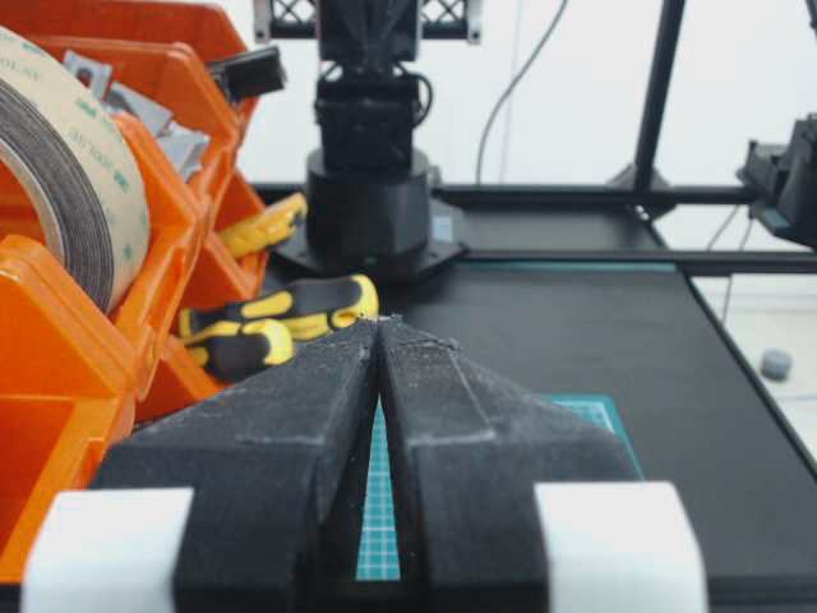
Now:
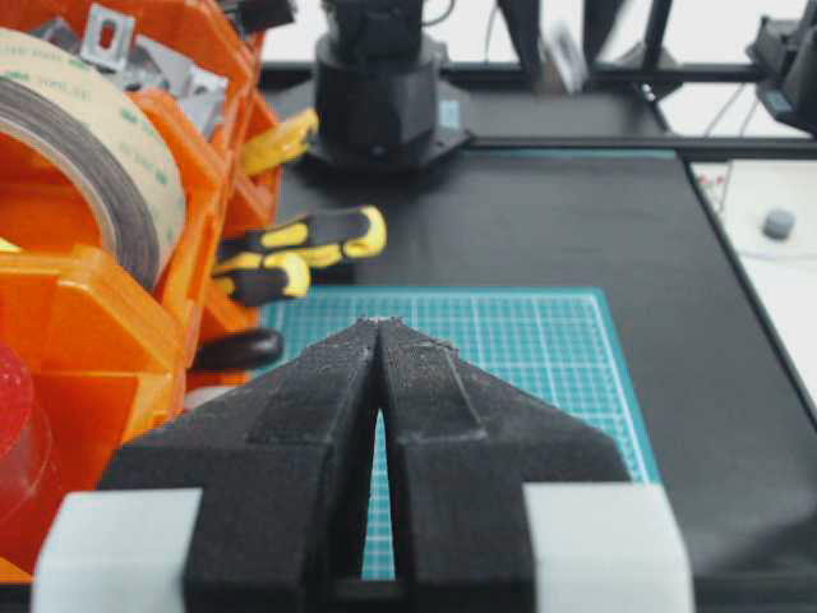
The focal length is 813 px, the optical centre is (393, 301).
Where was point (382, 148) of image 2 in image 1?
[373, 259]
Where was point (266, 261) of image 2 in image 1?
[245, 328]
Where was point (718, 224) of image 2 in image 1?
[725, 333]
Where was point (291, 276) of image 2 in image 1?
[272, 343]
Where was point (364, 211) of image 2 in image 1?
[355, 279]
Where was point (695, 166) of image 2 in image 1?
[696, 280]
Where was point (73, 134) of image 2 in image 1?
[19, 115]
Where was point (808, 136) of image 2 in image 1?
[809, 250]
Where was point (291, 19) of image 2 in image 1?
[281, 86]
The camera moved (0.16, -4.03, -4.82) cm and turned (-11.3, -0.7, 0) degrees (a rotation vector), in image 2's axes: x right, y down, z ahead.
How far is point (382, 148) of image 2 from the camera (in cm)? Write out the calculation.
Same point in image 1: (373, 259)
Lens distortion: small
Corrected for the turn = (373, 259) rotated by (11.3, 0.7, 0) degrees = (383, 94)
Shift in y = 94 - 148 = -54 px
Pixels from centre = 94 - 301 = -207 px
Depth = (focal length * move down - pixels from centre * move ahead) / shift = (813 * (-4.03) - (-207) * (-4.82)) / (-54) = (-3276.39 - 997.74) / (-54) = -4274.13 / (-54) = 79.2 cm
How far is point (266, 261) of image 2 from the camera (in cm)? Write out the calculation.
Same point in image 1: (245, 328)
Lens distortion: small
Corrected for the turn = (245, 328) rotated by (11.3, 0.7, 0) degrees = (253, 167)
Shift in y = 167 - 261 = -94 px
Pixels from centre = 167 - 301 = -134 px
Depth = (focal length * move down - pixels from centre * move ahead) / shift = (813 * (-4.03) - (-134) * (-4.82)) / (-94) = (-3276.39 - 645.88) / (-94) = -3922.27 / (-94) = 41.7 cm
